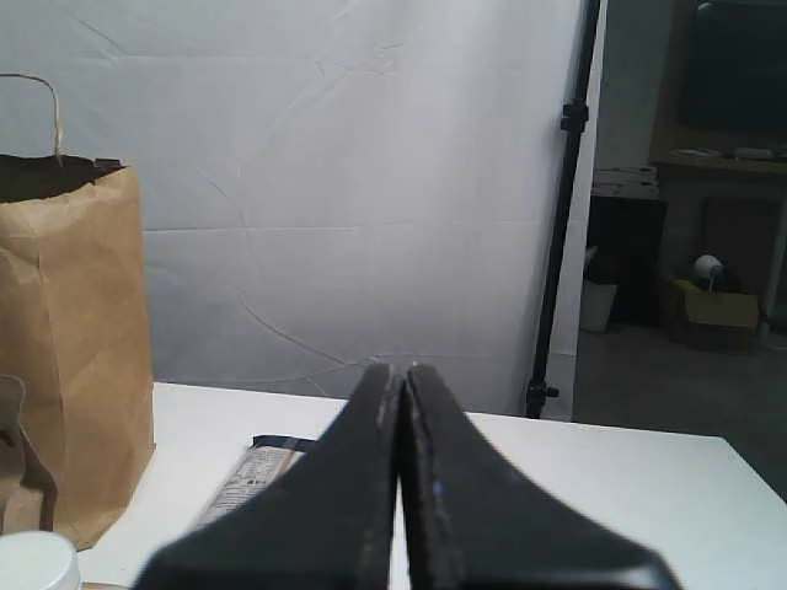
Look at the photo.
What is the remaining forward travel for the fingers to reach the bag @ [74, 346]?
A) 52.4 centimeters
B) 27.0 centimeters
B) 27.0 centimeters
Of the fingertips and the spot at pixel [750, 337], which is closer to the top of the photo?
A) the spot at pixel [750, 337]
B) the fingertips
A) the spot at pixel [750, 337]
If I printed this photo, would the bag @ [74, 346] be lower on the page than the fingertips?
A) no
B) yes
A) no
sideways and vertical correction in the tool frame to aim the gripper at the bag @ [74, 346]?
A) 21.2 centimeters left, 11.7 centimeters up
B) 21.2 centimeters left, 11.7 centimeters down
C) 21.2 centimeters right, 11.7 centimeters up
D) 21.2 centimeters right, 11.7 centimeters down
B) 21.2 centimeters left, 11.7 centimeters down
